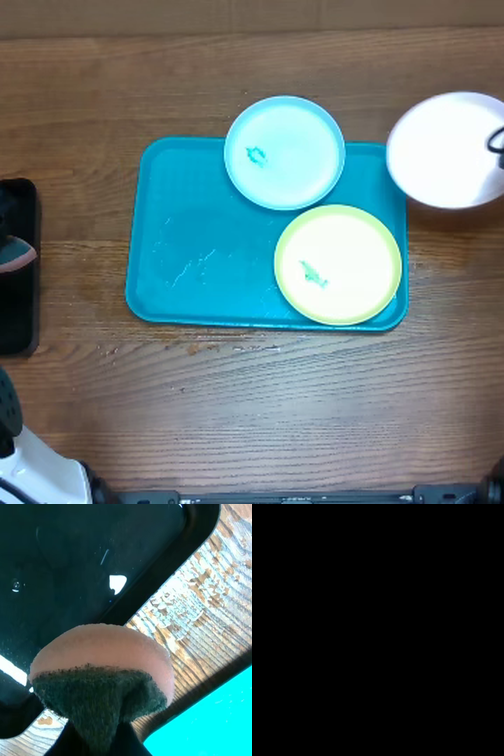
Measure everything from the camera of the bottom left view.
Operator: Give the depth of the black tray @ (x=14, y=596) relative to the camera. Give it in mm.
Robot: It's about 193 mm away.
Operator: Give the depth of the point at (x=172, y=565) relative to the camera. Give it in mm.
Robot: It's about 181 mm away.
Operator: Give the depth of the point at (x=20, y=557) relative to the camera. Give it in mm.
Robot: It's about 184 mm away.
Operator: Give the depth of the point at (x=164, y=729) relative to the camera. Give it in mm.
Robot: It's about 273 mm away.
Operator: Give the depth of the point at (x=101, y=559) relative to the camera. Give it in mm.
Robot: It's about 196 mm away.
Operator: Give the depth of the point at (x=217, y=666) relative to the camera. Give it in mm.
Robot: It's about 259 mm away.
